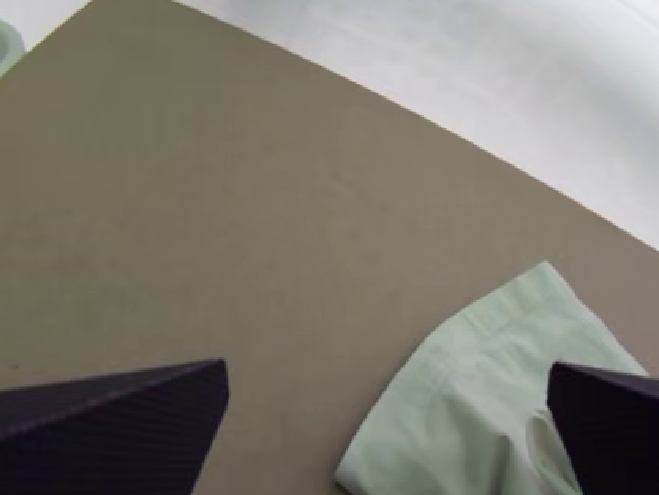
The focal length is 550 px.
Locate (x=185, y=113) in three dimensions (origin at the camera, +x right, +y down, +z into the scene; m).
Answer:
(-0.115, -0.105, 0.413)

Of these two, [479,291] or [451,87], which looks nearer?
[479,291]

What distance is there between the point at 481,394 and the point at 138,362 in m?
0.213

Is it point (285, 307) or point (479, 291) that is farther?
point (479, 291)

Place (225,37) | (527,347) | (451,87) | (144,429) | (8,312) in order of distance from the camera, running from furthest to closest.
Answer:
(451,87) → (225,37) → (527,347) → (8,312) → (144,429)

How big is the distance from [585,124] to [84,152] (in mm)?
520

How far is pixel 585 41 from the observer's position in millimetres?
498

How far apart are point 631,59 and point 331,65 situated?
334mm

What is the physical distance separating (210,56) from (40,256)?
251mm

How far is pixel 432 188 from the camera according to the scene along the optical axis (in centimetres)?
47.5

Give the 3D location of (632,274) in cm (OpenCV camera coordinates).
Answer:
(33.0, 3.1, 53.0)

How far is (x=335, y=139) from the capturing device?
1.515ft

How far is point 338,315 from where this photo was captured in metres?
0.361

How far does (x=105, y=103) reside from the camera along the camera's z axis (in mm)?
387

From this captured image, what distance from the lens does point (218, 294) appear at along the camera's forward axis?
0.336 meters

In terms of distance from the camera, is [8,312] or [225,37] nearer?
[8,312]

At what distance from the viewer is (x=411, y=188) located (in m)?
0.464

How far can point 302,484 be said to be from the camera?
0.936 feet

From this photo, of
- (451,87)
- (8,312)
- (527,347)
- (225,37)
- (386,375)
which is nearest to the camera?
(8,312)

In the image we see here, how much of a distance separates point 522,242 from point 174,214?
12.14 inches

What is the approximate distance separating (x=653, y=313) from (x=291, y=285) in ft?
1.307

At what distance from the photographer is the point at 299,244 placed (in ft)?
1.257

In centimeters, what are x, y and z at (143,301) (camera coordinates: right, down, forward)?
(-11.2, 3.2, 31.3)
